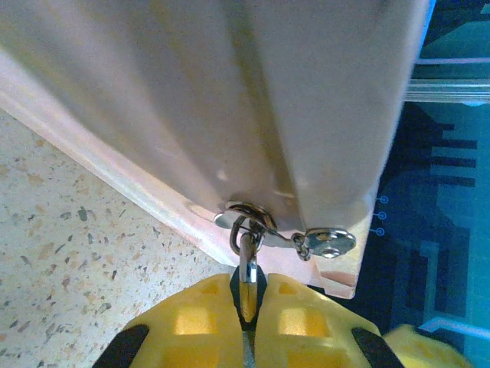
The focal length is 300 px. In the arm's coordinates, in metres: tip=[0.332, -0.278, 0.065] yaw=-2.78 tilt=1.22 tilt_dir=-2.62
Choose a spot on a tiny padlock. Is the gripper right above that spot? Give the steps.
Tiny padlock: pixel (249, 295)
Where the gripper would land: (115, 258)
Error right in the image ≈ -0.014 m (measured in the arm's xy plane; from this camera angle, the point appears right of the landing spot)
Error up in the image ≈ 0.012 m (measured in the arm's xy plane; from this camera angle, the point appears below the landing spot)
Image right, in the arm's axes = (cos(yaw), sin(yaw)) = (cos(-2.78), sin(-2.78)) = (-0.935, -0.354)
Image up, in the arm's axes = (-sin(yaw), cos(yaw)) = (0.354, -0.935)
Move = error right × image right + error up × image up = -0.014 × (-0.935, -0.354) + 0.012 × (0.354, -0.935) = (0.017, -0.006) m
Goal = tip + move = (0.332, -0.278) + (0.017, -0.006) = (0.349, -0.284) m
Length of the move = √(0.017² + (-0.006)²) = 0.018 m
Lined up (within 0.02 m)? 0.018 < 0.02, so yes
